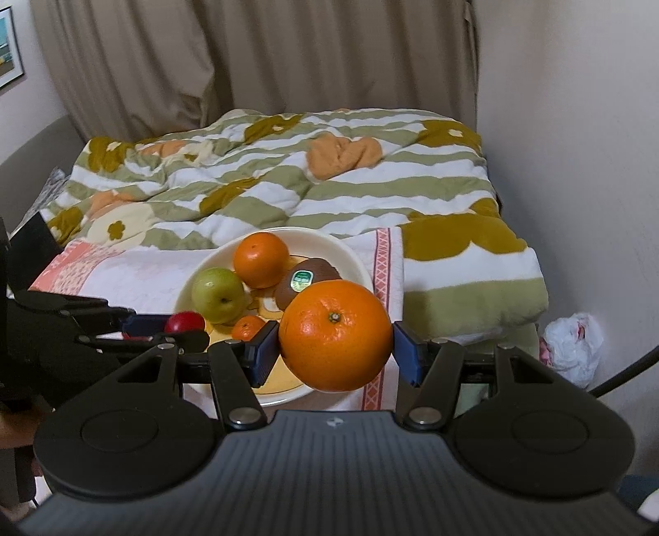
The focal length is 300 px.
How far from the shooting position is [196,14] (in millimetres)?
905

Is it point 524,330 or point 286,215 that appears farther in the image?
point 286,215

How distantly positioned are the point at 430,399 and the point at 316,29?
4.524 feet

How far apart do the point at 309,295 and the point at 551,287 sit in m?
0.780

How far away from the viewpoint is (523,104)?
0.684 m

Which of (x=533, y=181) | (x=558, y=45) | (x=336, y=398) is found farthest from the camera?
(x=533, y=181)

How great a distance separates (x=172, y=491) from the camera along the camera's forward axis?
32 millimetres

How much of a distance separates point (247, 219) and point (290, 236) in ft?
1.208

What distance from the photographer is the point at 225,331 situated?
0.286 meters

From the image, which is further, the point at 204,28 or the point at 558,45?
the point at 204,28

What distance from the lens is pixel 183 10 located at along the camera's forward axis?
863mm

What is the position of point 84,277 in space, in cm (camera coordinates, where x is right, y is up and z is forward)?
(-42.0, -4.0, 39.0)

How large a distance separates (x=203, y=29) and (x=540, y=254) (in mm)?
1529

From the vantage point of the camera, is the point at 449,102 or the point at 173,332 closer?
the point at 173,332

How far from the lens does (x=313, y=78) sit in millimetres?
1218

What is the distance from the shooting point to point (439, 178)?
2.367ft

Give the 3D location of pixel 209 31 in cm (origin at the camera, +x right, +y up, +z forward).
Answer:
(-54.7, 97.5, 100.7)

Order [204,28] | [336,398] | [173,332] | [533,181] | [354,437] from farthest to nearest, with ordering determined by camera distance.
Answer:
[204,28]
[533,181]
[336,398]
[173,332]
[354,437]

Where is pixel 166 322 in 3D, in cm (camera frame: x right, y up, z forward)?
(-12.9, -5.3, 20.8)

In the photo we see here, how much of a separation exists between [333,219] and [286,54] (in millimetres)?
940

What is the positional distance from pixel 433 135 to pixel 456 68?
0.484m

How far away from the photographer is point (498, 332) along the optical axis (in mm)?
412

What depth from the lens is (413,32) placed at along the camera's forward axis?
1.012 meters
